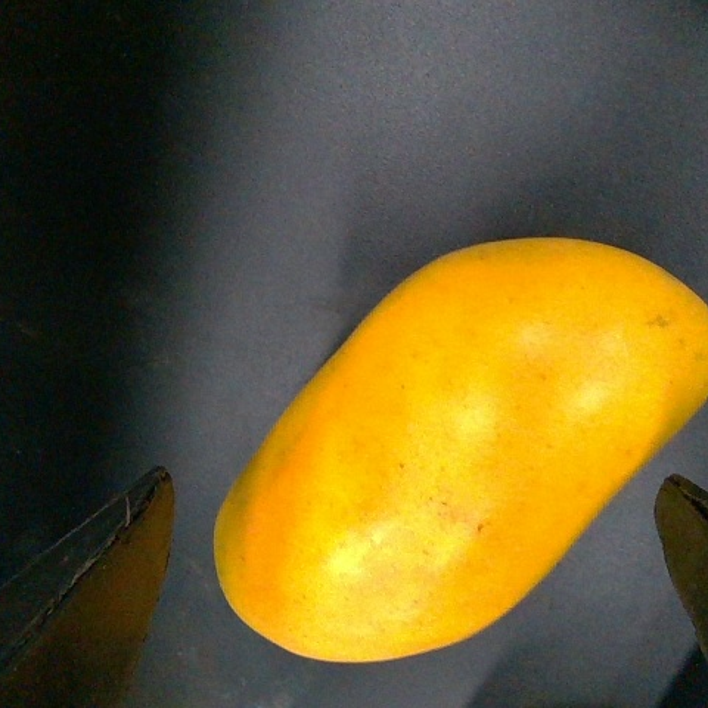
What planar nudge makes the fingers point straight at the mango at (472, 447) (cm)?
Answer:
right 1.0 cm, up 0.9 cm
